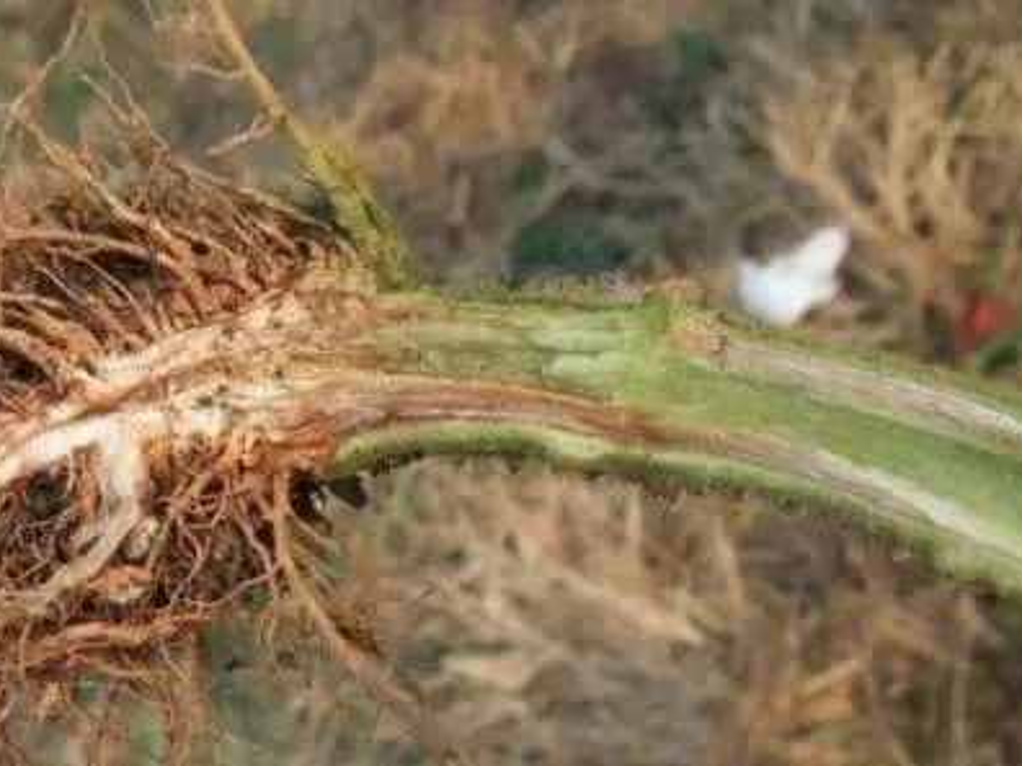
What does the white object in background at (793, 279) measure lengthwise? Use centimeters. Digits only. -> 2.3
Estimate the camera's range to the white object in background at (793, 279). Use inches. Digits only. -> 23.5
